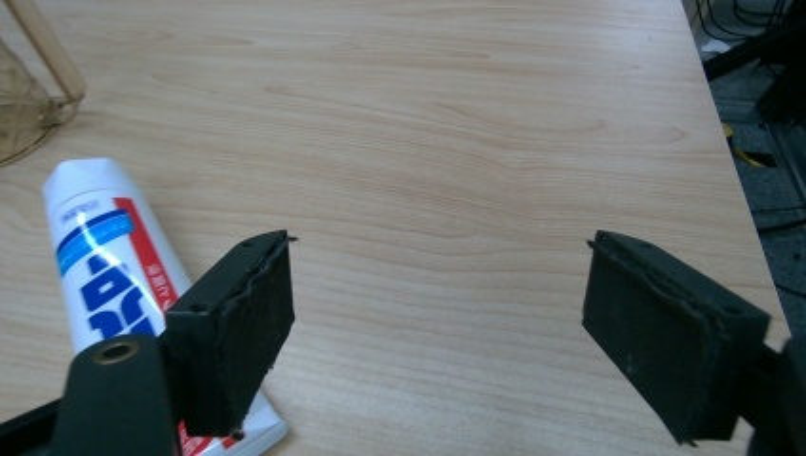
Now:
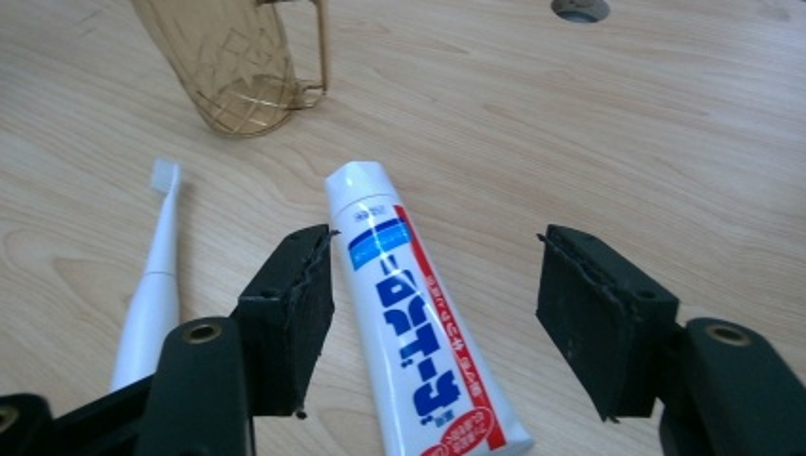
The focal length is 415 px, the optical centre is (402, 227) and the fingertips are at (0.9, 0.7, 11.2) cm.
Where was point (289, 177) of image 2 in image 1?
[37, 201]
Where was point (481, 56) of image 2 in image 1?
[267, 43]
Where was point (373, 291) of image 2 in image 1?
[77, 296]
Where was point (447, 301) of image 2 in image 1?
[176, 288]
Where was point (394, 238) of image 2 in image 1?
[107, 232]
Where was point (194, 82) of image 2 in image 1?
out of view
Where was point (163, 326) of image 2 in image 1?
out of view
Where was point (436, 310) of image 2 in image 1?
[156, 301]
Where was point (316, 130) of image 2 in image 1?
[76, 146]
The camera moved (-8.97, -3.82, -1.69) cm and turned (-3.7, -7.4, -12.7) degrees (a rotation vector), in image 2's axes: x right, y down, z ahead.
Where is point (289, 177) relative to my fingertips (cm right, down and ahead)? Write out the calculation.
In image 1: (37, 201)
Lens distortion: small
With the camera's turn undone = (37, 201) rotated by (3.7, 7.4, 12.7) degrees = (135, 110)
Shift in x = 135 - 289 = -154 px
Pixels from centre = 135 - 402 = -267 px
Depth = (focal length * move right - pixels from centre * move ahead) / shift = (415 * (-8.97) - (-267) * (-1.69)) / (-154) = (-3722.55 - 451.23) / (-154) = -4173.78 / (-154) = 27.1 cm
Right of the camera = (x - centre x) * depth / focal length = (289 - 402) * 27.1 / 415 = -7.4 cm
Down from the camera = (y - centre y) * depth / focal length = (177 - 227) * 27.1 / 415 = -3.3 cm
Offset = (right, down, depth) - fingertips = (-7.4, -3.3, 27.1) - (0.9, 0.7, 11.2) = (-8.3, -4.0, 15.9) cm
Between the fingers? no
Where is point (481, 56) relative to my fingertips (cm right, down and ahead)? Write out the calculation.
In image 1: (267, 43)
Lens distortion: small
With the camera's turn undone = (267, 43) rotated by (3.7, 7.4, 12.7) degrees = (367, -4)
Shift in x = 367 - 481 = -114 px
Pixels from centre = 367 - 402 = -35 px
Depth = (focal length * move right - pixels from centre * move ahead) / shift = (415 * (-8.97) - (-35) * (-1.69)) / (-114) = (-3722.55 - 59.15) / (-114) = -3781.7 / (-114) = 33.2 cm
Right of the camera = (x - centre x) * depth / focal length = (481 - 402) * 33.2 / 415 = 6.3 cm
Down from the camera = (y - centre y) * depth / focal length = (56 - 227) * 33.2 / 415 = -13.7 cm
Offset = (right, down, depth) - fingertips = (6.3, -13.7, 33.2) - (0.9, 0.7, 11.2) = (5.4, -14.4, 22.0) cm
Between the fingers? no
